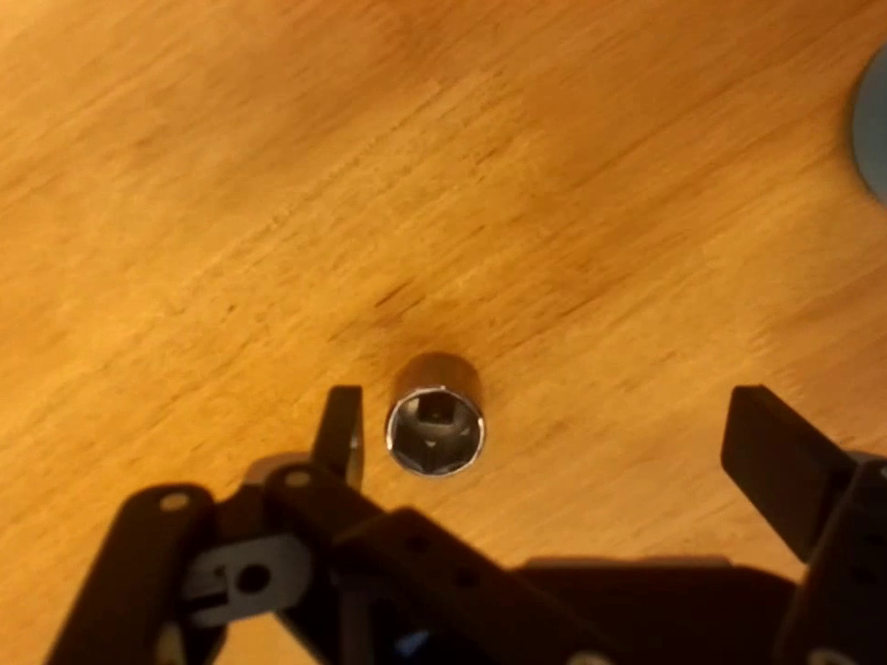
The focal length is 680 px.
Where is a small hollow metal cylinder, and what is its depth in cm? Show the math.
Position in the image: (436, 432)
Edges: (435, 353), (435, 476)
Size in the image = 476 - 353 = 123 px
Real size ≈ 3.6 cm
Depth = focal length * real size / size in the image = 680 * 3.6 / 123 = 19.9 cm
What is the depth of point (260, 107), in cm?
18.5
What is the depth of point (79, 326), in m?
0.205
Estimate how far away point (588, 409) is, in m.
0.204
